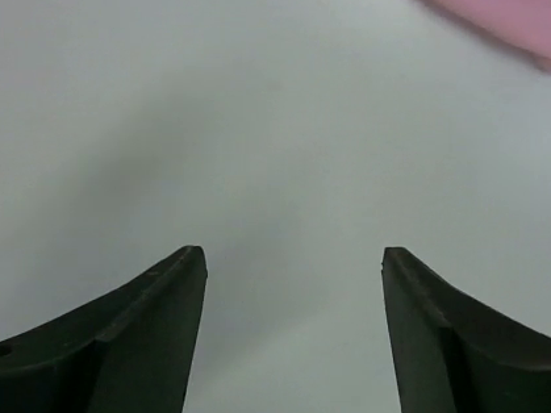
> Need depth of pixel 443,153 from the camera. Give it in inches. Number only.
10.7
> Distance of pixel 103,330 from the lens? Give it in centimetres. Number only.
8.9
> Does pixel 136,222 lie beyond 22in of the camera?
no
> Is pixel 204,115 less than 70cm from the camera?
yes
